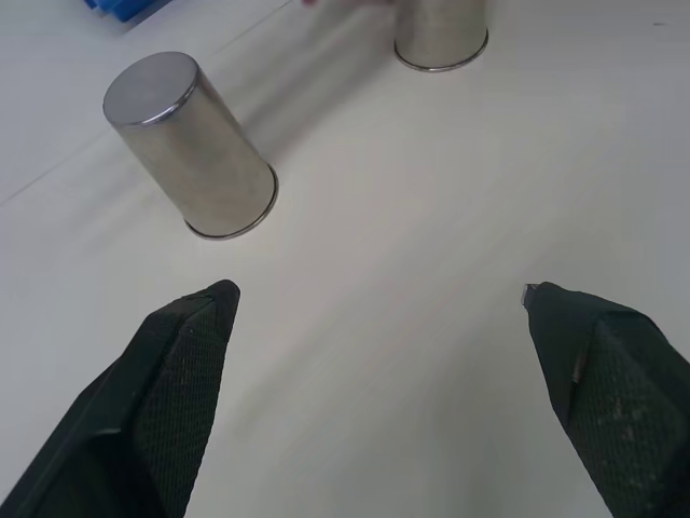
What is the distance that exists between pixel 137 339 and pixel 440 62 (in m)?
0.258

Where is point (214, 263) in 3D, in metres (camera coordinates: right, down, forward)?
(-0.074, 0.002, 0.241)

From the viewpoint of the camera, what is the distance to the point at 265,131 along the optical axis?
28.1 centimetres

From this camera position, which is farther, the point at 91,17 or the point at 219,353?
the point at 91,17

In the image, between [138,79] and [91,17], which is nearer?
[138,79]

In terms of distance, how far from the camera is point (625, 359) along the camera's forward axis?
65mm

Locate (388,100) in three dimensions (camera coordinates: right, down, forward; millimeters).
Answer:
(27, -101, 267)

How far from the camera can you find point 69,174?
0.310m

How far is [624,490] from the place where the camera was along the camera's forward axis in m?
0.064

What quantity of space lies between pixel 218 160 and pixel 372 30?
6.68 inches

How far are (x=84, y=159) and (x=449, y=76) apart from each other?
26.7 centimetres

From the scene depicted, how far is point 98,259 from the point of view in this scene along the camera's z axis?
0.859 ft

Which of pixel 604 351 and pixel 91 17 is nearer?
pixel 604 351

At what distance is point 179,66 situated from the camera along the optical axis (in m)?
0.190

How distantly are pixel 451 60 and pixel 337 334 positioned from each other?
0.187 meters

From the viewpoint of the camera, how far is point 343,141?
0.260 m

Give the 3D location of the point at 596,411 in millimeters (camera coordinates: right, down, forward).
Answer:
(43, 26, 71)

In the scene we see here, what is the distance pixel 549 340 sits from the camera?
0.087 meters

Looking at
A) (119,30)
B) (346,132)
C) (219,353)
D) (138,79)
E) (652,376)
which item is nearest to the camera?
(652,376)

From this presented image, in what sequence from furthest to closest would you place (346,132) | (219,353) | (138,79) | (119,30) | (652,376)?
(119,30) > (346,132) > (138,79) > (219,353) > (652,376)

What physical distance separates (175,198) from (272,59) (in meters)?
0.158

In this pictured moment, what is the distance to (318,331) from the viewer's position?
7.95 inches

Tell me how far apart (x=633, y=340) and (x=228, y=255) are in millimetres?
208
